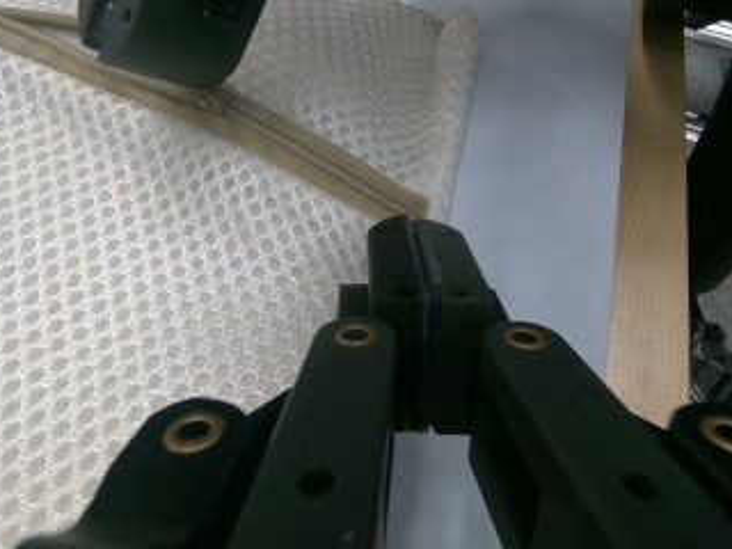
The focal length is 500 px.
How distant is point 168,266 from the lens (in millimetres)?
106

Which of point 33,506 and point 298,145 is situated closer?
point 33,506

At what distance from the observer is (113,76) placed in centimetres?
12.0

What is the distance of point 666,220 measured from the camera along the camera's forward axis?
144mm

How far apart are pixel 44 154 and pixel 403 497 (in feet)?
0.359

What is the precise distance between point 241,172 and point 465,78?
0.242ft

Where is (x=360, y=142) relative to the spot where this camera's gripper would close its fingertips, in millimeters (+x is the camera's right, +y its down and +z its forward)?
(-14, -40, 15)

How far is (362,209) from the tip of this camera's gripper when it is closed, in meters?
0.027

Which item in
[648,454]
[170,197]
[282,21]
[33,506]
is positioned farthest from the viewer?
[282,21]

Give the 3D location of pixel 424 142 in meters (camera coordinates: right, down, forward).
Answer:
(0.016, -0.035, 0.133)

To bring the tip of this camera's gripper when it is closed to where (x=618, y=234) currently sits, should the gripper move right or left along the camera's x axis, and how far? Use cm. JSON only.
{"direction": "right", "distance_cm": 5.7}

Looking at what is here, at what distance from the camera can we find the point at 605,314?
0.396 ft

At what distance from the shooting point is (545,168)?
5.50 inches

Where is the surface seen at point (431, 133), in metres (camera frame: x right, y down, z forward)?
(0.018, -0.039, 0.135)

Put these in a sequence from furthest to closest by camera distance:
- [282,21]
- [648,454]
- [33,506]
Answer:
[282,21], [33,506], [648,454]

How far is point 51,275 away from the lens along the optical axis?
10.3 centimetres

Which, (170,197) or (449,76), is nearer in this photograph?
(170,197)

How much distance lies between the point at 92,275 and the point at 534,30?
158 mm

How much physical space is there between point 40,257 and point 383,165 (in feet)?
0.260

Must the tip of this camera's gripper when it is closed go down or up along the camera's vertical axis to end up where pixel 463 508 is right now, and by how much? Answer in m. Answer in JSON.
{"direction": "down", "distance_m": 0.039}

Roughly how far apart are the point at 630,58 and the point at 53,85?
18.4 cm

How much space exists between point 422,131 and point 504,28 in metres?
0.066

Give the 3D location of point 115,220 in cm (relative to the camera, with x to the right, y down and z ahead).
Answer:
(-5.5, -1.2, 11.0)

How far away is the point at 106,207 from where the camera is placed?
0.112 metres

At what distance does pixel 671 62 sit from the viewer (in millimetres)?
181

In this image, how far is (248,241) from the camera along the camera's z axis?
0.359 feet

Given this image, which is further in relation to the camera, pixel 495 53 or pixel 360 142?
pixel 495 53
